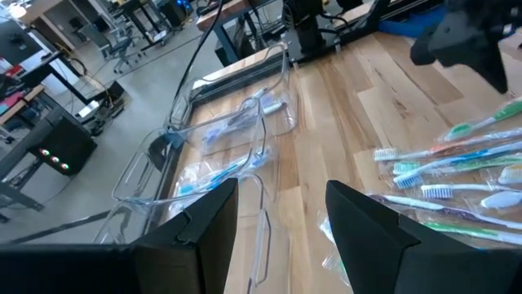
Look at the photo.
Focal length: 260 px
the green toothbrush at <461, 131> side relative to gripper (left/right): Right.
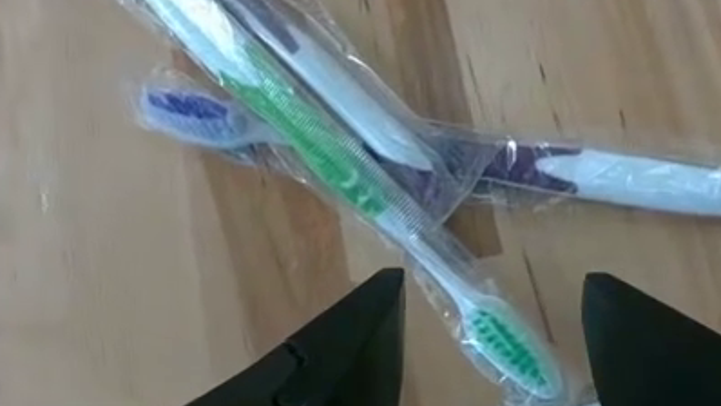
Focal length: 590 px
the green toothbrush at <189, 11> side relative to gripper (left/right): Left.
